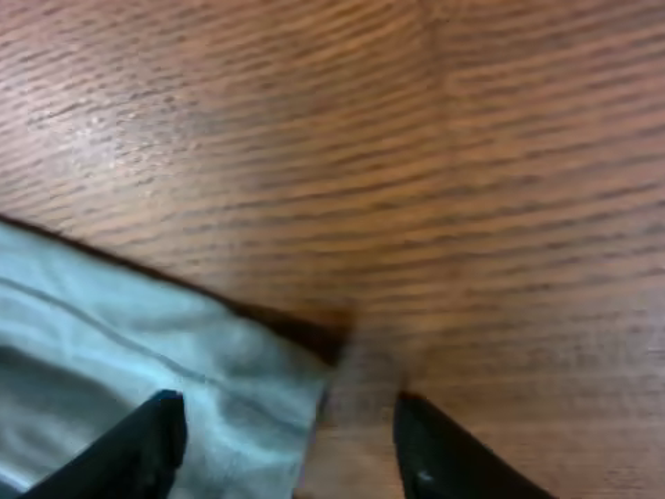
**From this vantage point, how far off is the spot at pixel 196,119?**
Around 0.087 m.

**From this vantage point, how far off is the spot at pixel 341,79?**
Around 0.080 m.

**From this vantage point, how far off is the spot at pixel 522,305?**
Around 0.090 m.

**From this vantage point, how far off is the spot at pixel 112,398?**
Around 0.111 m.

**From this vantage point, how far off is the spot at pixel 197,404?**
Around 0.105 m.

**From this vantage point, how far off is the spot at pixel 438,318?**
Around 0.094 m.

